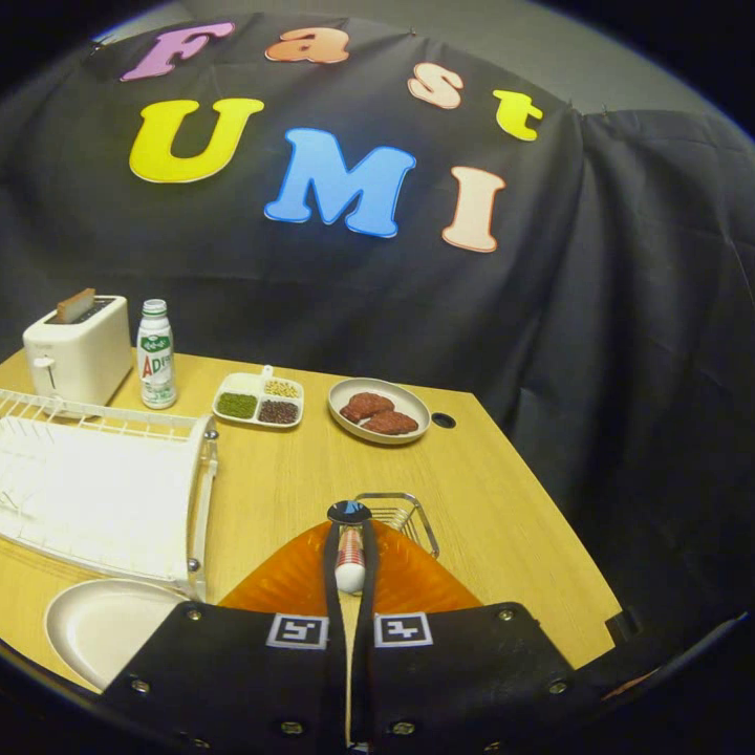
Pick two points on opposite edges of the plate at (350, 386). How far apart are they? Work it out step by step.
Real span ≈ 19.1 cm
Edge pixels: (328, 394), (426, 427)
Span in the image = √((426 - 328)² + (427 - 394)²) = 103 px
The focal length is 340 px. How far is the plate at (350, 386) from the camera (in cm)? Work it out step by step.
Distance = focal length · real span / span in the image = 340 · 19.1 / 103 = 63.0 cm
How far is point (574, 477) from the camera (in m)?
0.856
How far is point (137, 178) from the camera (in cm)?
52.1
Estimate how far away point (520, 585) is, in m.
0.321
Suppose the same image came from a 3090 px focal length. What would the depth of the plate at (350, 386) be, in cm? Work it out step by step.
Distance = focal length · real span / span in the image = 3090 · 19.1 / 103 = 573.0 cm
